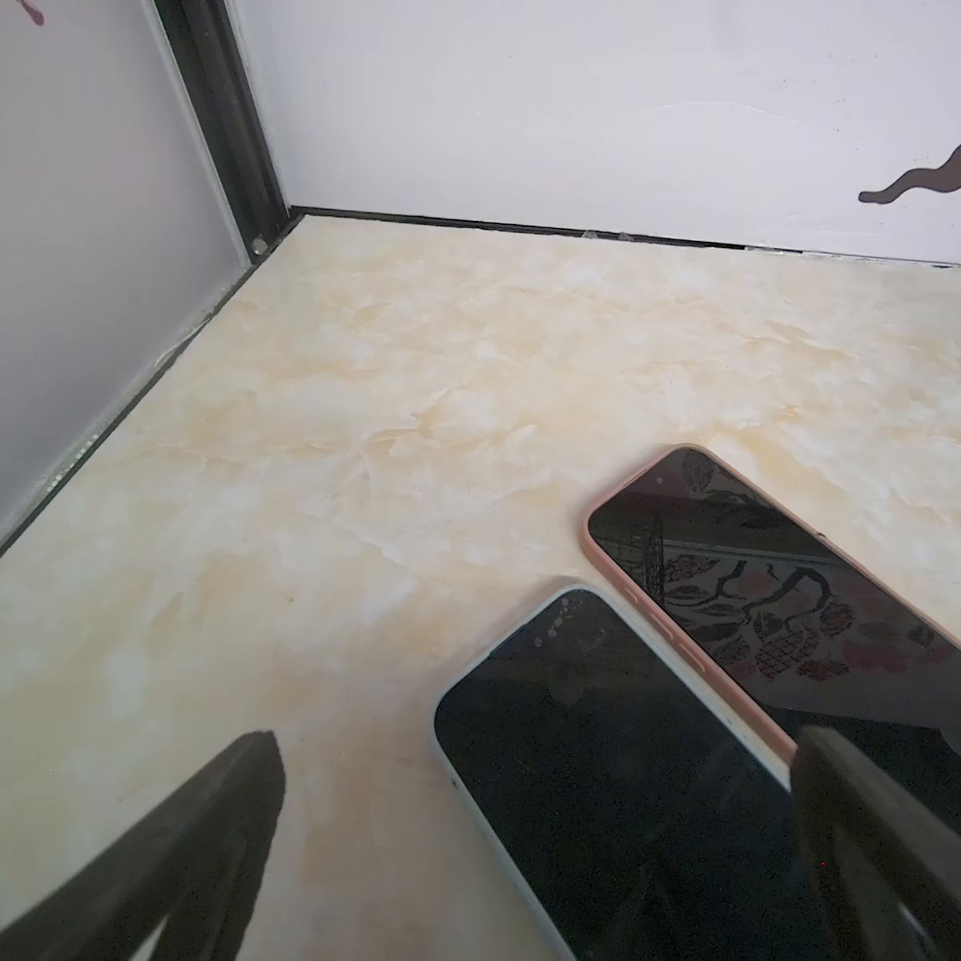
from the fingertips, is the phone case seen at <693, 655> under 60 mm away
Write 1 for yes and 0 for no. 0
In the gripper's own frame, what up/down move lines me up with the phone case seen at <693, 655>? down by 48 mm
